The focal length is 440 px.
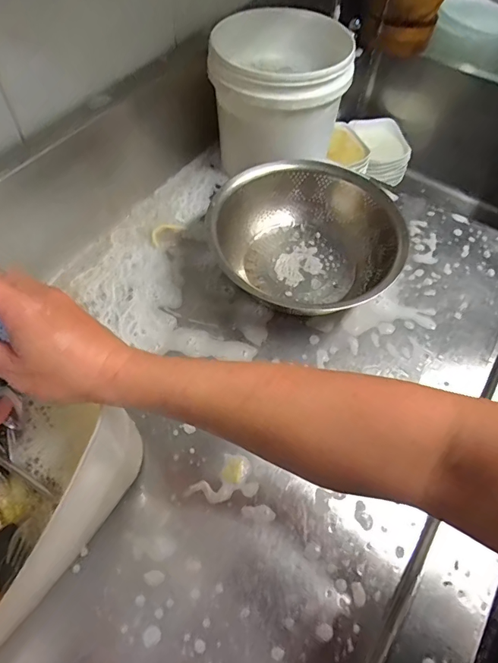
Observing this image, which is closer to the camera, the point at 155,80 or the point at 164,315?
the point at 164,315

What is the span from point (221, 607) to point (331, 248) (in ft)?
1.67

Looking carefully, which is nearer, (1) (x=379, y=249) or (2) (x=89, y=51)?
(1) (x=379, y=249)

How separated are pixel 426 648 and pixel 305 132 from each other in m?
0.66

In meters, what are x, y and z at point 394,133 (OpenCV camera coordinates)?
(0.387, -0.529, 1.160)

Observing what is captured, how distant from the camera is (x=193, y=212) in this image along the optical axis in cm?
72.8

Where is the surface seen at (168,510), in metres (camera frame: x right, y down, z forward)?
(-0.089, 0.199, 0.482)

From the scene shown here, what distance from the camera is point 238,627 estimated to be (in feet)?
1.41

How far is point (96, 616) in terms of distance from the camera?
42.7cm

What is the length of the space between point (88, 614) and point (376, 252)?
0.57 metres

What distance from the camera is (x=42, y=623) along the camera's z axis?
0.42 metres

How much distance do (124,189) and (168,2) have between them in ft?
0.91

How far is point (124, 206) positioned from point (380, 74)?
889mm

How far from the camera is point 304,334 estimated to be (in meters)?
0.61

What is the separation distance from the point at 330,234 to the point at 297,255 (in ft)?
0.21

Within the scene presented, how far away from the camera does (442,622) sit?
0.41 m

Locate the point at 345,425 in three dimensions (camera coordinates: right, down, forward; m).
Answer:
(0.064, 0.063, 0.288)

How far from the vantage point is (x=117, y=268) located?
0.66 metres

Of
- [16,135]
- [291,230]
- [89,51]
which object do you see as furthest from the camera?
[89,51]

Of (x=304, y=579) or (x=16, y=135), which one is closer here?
(x=304, y=579)

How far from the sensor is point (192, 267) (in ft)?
2.18

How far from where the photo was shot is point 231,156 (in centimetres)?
74.0

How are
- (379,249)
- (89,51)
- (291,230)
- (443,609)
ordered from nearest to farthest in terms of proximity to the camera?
(443,609), (379,249), (291,230), (89,51)
